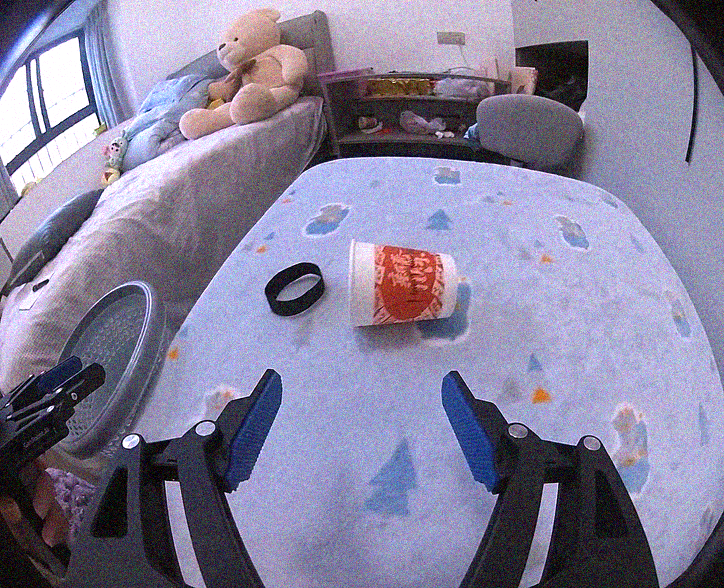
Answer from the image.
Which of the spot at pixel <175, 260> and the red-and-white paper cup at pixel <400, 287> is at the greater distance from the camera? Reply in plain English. From the camera's viewpoint, the farther of the spot at pixel <175, 260> and the red-and-white paper cup at pixel <400, 287> is the spot at pixel <175, 260>.
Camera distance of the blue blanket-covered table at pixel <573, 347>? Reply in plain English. In this image, the depth of the blue blanket-covered table at pixel <573, 347> is roughly 19.4 cm.
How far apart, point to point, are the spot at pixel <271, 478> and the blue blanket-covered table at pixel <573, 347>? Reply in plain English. The straight-line distance between the spot at pixel <271, 478> and the blue blanket-covered table at pixel <573, 347> is 26.8 cm.
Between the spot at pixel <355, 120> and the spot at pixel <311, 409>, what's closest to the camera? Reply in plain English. Of the spot at pixel <355, 120> and the spot at pixel <311, 409>, the shallower in depth is the spot at pixel <311, 409>.
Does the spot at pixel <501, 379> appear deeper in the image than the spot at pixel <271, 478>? yes
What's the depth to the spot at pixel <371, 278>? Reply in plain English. From the viewpoint of this photo, the spot at pixel <371, 278> is 19.3 cm away.
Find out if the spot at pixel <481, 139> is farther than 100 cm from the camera no
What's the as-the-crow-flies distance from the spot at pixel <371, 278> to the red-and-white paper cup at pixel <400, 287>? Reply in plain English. In the real scene, the spot at pixel <371, 278> and the red-and-white paper cup at pixel <400, 287> are separated by 2.2 cm, point to point.
